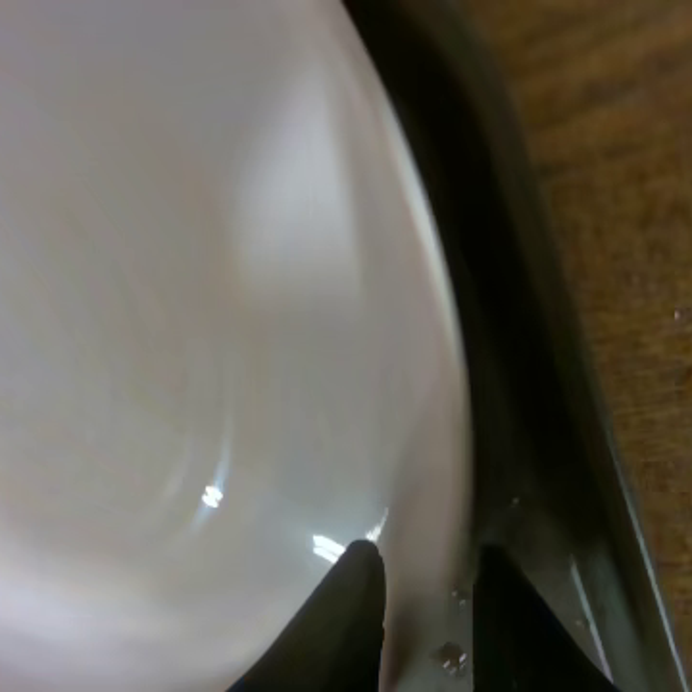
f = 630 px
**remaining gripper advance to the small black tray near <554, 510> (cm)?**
0.7 cm

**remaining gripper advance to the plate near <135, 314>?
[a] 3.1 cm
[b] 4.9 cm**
[a] 3.1 cm

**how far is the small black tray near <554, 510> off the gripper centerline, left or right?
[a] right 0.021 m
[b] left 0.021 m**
[a] right 0.021 m

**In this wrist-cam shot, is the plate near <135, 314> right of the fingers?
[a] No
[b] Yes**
[a] No

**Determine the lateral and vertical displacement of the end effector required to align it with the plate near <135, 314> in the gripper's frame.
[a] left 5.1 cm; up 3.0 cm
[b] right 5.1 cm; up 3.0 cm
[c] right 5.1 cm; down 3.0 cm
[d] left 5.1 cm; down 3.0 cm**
[a] left 5.1 cm; up 3.0 cm

